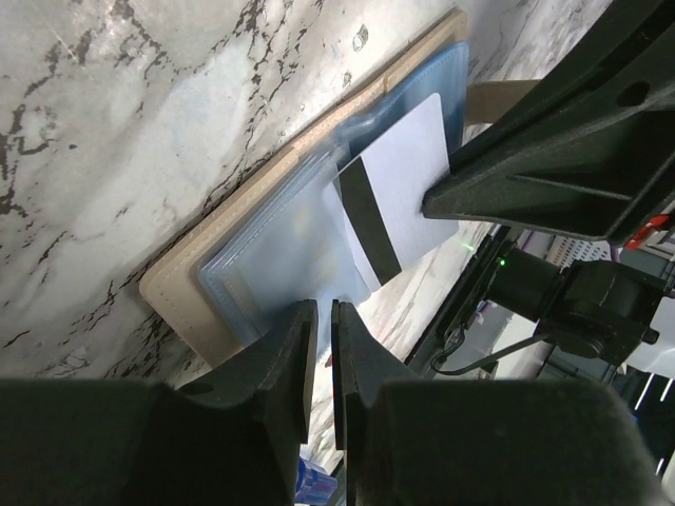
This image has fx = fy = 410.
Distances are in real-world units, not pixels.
Query: Distance of pixel <149, 410> relative to pixel <93, 348>?
Result: Straight line: 8.1 cm.
Query: If you measured straight from pixel <321, 313> to pixel <60, 164> with a ruler, what would you get?
Result: It's about 10.5 cm.
Query: I'd like to know the distance between pixel <351, 45> and pixel <578, 333>.
Result: That's roughly 34.1 cm.
Query: Pixel <351, 45>: less than 6 cm from camera? Return a boolean.
Result: false
Query: which one closer to camera, pixel <93, 348> or pixel <60, 164>?
Result: Pixel <60, 164> is in front.
Query: From where this photo was taken, how far away is pixel <381, 127>?
Result: It's roughly 14.7 cm from the lens.
Query: For this image, determine the depth of pixel <321, 313>.
Result: Roughly 16.3 cm.
Query: Of pixel <149, 410> and pixel <578, 333>, which is a longer way from the camera?
Result: Pixel <578, 333> is further away.
